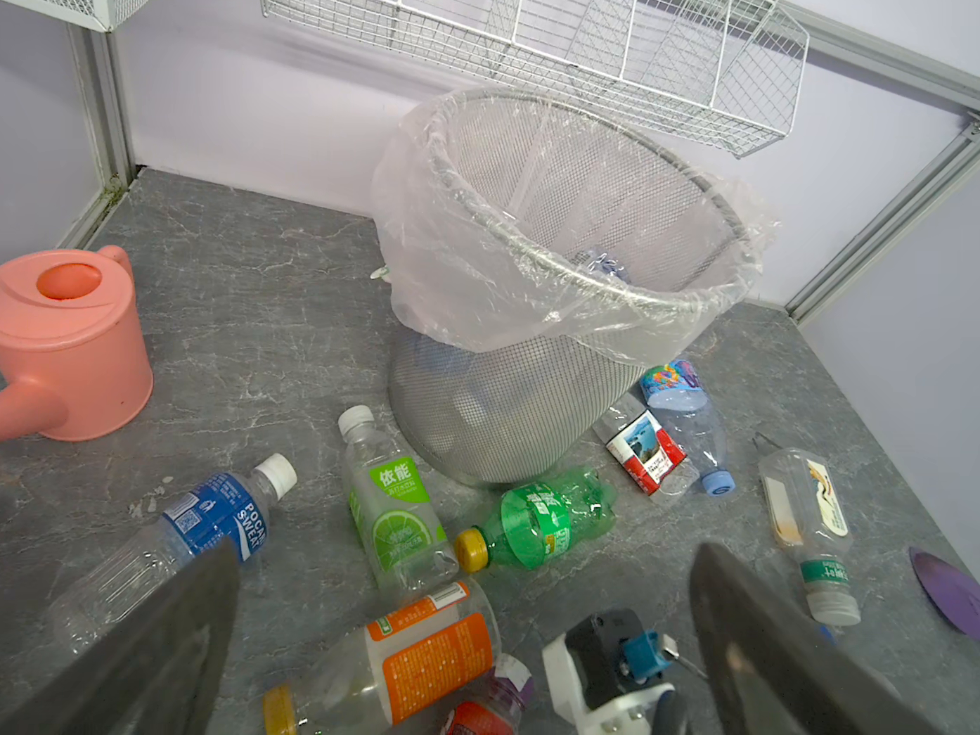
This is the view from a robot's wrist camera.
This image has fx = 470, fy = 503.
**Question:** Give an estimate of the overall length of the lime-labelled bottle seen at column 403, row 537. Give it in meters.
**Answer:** It's about 0.160 m long.

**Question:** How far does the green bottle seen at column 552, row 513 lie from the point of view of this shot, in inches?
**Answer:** That's 16.3 in.

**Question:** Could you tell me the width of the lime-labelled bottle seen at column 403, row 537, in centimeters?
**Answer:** 6.4 cm, roughly.

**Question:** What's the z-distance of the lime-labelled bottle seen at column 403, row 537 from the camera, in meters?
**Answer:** Approximately 0.368 m.

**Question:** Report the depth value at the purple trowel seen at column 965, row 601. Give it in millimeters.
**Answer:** I'd say 534 mm.

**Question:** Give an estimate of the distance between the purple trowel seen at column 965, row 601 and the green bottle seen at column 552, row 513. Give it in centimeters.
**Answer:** It's about 52.7 cm.

